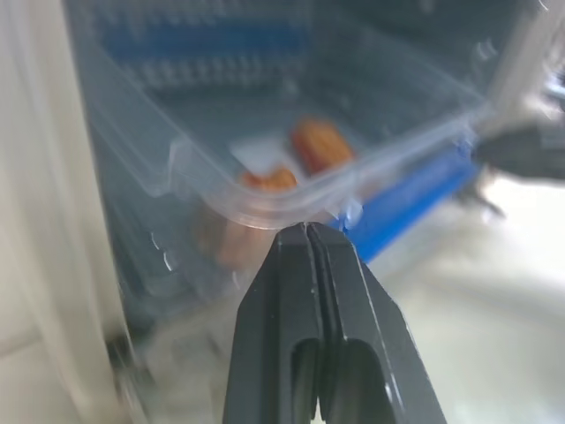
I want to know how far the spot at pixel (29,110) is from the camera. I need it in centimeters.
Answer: 7.5 cm from the camera.
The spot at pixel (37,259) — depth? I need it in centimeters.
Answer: The camera is 9.1 cm from the spot at pixel (37,259).
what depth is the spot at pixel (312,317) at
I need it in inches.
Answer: I'd estimate 2.4 in.
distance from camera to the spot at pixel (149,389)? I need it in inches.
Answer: About 5.0 in from the camera.
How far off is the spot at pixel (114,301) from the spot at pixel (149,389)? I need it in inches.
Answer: I'd say 1.5 in.
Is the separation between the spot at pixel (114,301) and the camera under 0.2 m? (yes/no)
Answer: yes
